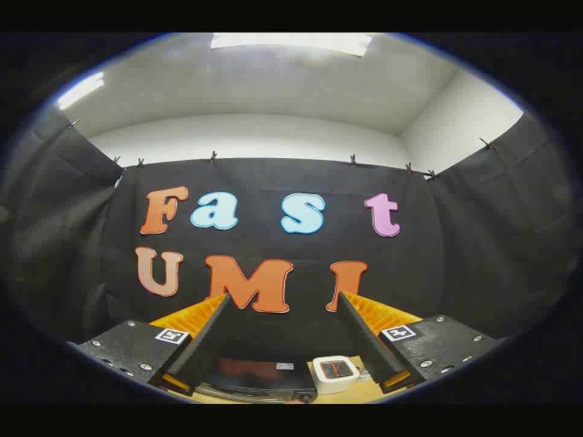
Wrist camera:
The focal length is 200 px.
**Question:** Report the point-to-point distance between the black cloth wall seen at (268,181) and pixel (128,190).
**Answer:** ~40.4 inches.

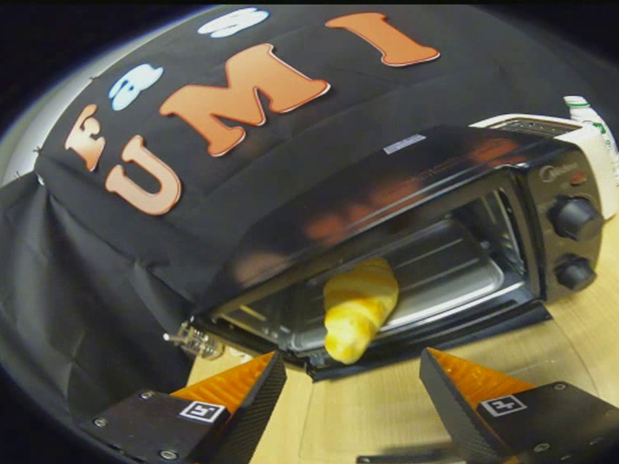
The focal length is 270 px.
**Question:** Report the point-to-point distance between pixel (165,159) and the ridged golden croissant seen at (358,306).
**Answer:** ~34.1 inches.

